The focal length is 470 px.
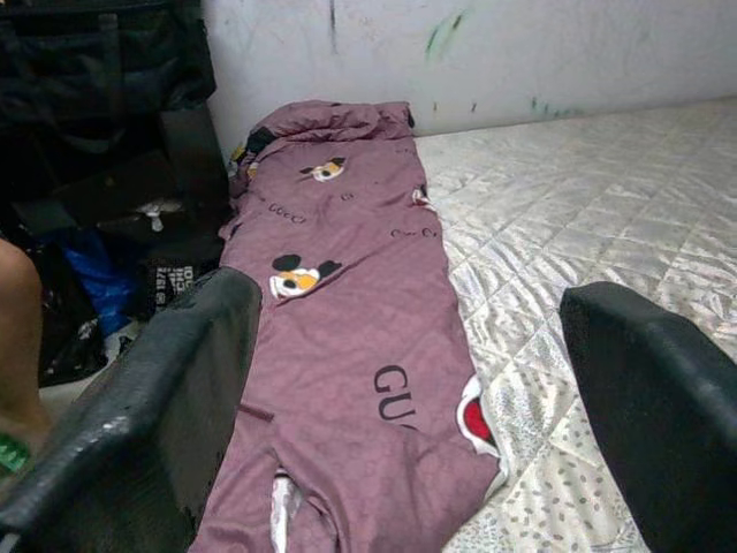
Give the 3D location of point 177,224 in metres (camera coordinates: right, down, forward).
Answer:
(-0.500, -0.124, 1.224)

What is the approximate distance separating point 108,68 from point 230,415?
1098 mm

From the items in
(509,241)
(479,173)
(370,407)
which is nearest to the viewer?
(370,407)

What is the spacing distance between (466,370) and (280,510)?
0.285m

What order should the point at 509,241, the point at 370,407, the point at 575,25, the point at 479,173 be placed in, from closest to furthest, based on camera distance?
the point at 370,407
the point at 509,241
the point at 479,173
the point at 575,25

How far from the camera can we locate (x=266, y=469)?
0.513m

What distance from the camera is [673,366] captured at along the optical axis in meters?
0.066

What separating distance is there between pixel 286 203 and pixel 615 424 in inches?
40.98

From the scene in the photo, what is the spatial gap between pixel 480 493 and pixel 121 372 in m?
0.475

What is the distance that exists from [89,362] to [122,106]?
71.6 cm

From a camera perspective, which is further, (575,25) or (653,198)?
(575,25)

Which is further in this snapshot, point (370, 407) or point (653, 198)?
point (653, 198)

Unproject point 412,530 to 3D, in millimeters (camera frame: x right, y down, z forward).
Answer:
(40, 236, 427)

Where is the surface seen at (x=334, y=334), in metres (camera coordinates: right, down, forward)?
(-0.051, 0.093, 0.693)

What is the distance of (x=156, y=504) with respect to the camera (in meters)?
0.060

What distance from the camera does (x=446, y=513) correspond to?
44.6 centimetres

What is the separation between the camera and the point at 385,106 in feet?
4.477

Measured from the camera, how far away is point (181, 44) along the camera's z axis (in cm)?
100.3

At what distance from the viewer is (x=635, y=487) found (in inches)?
3.04

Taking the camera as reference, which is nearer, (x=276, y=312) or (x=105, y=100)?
(x=276, y=312)

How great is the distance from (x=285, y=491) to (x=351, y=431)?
86 mm

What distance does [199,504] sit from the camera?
7.2 cm

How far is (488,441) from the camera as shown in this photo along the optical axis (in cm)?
51.2
